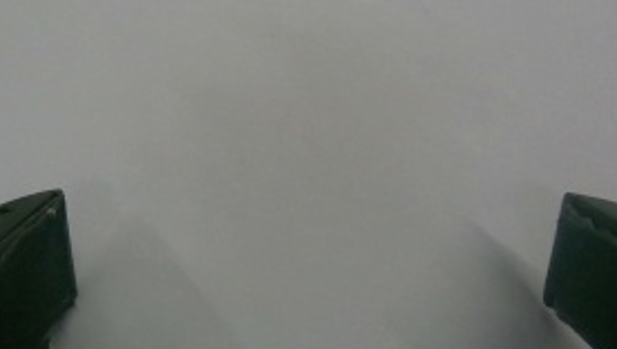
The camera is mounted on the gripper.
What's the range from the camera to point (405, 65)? Approximately 0.142 meters.
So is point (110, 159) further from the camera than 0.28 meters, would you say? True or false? false
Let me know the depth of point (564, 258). About 0.089 meters.
